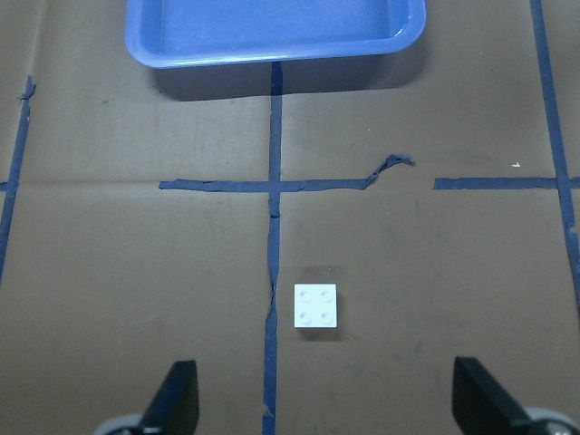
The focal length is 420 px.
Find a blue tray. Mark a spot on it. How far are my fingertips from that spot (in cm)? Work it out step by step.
Where the fingertips would meet: at (322, 369), depth ≈ 16.0 cm
Blue tray: at (169, 33), depth ≈ 40.4 cm
Ahead = object depth − fingertip depth = 40.4 − 16.0 = 24.4 cm
Right of the fingertips ≈ -12.9 cm
Down from the fingertips ≈ -23.4 cm
Distance = √(ahead² + right² + down²) = √(24.4² + (-12.9)² + (-23.4)²) = 36.2 cm
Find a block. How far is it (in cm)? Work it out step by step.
Pixel: (314, 299)
Opposite edges: (315, 284), (315, 327)
Size in the image = 327 − 284 = 43 px
True size ≈ 3.2 cm
Distance from the camera = focal length × true size ÷ size in the image = 420 × 3.2 ÷ 43 = 31.3 cm
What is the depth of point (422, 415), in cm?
31.1
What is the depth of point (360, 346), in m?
0.33
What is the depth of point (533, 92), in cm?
36.4
